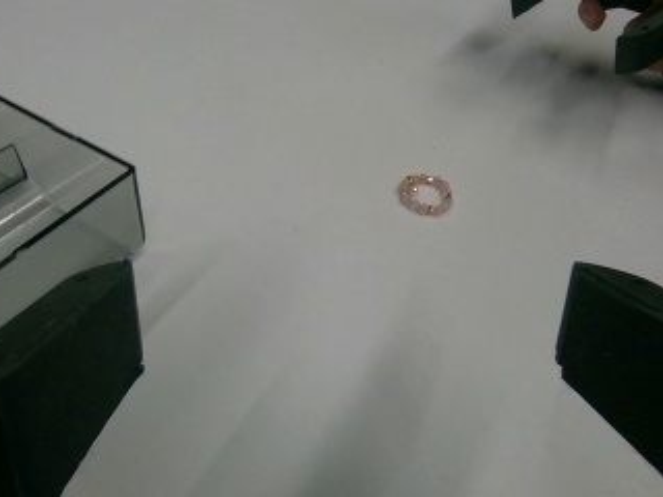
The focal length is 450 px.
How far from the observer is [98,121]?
22.2 centimetres

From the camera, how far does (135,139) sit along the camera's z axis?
218 mm

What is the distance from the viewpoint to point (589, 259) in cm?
21.8

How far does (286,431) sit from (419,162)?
0.522ft

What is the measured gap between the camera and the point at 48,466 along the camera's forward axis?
0.199ft

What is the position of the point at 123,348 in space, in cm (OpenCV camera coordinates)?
(-3.8, 1.8, 8.0)

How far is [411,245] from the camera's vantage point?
8.02 inches

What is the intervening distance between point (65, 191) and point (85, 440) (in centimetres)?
12.3

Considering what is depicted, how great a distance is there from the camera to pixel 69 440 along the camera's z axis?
65mm

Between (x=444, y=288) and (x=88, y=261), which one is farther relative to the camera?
(x=444, y=288)

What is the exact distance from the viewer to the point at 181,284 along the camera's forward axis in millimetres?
170

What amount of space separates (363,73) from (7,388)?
0.29m

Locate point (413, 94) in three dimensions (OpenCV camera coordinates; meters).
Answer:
(0.052, -0.099, 0.292)

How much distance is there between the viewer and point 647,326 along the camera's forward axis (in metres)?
0.07

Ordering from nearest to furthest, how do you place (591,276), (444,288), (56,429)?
(56,429)
(591,276)
(444,288)

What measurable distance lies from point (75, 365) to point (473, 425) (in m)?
0.13

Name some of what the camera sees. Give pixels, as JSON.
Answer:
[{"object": "pink ring", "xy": [427, 193]}]

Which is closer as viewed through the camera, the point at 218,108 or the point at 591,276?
the point at 591,276
